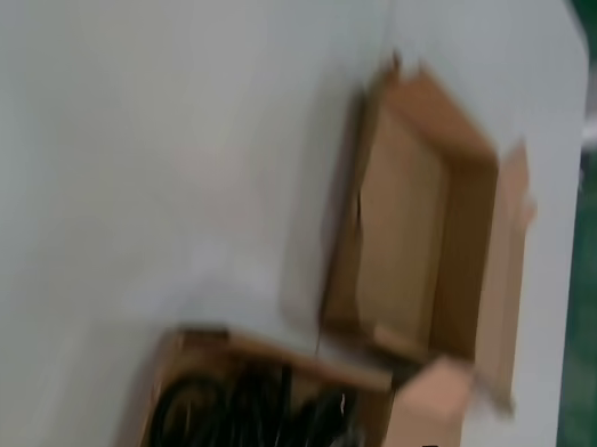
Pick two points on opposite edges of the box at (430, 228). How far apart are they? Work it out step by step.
True size ≈ 27.8 cm
Endpoints: (410, 396), (447, 95)
Apparent size = √((447 − 410)² + (396 − 95)²) = 303 px
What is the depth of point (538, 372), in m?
0.64
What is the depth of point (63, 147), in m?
0.26
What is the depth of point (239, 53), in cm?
34.0
